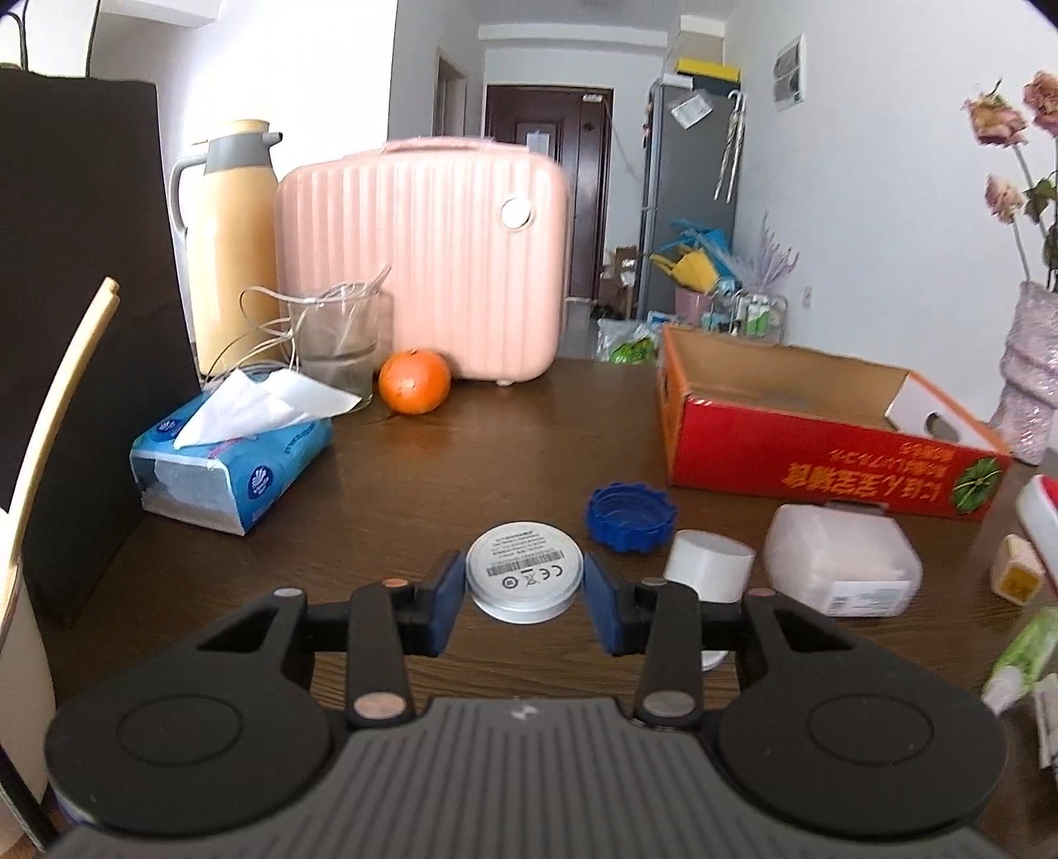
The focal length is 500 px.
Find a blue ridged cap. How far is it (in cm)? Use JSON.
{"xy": [629, 517], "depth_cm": 29.0}
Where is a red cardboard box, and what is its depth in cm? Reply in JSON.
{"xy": [754, 419], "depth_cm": 30.5}
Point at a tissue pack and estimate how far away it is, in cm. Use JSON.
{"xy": [222, 487], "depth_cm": 24.7}
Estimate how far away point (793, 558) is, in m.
0.23
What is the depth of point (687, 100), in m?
2.26
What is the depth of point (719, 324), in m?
2.06
